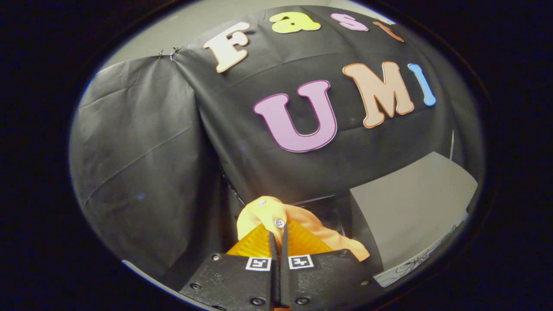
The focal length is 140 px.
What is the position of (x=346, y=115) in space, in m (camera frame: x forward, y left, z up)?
(0.485, -0.259, 0.207)

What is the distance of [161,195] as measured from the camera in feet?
1.08

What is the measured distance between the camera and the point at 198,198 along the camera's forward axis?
1.491 ft

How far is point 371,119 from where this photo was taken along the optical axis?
0.47m

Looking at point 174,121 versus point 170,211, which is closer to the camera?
point 170,211

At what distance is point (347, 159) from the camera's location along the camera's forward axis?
0.58m

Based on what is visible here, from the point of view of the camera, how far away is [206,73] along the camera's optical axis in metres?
0.46

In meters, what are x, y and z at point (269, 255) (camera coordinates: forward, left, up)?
(0.074, 0.007, -0.072)

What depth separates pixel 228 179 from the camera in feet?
2.05

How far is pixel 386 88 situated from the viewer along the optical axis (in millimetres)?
380

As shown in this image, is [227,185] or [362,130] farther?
[227,185]

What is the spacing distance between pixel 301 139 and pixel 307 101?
18.1 centimetres

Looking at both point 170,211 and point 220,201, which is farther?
point 220,201

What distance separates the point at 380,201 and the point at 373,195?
0.03m

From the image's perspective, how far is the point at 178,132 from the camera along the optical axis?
0.42 m

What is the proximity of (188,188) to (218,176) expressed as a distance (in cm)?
16.8

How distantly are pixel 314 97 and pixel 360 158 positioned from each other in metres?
0.36
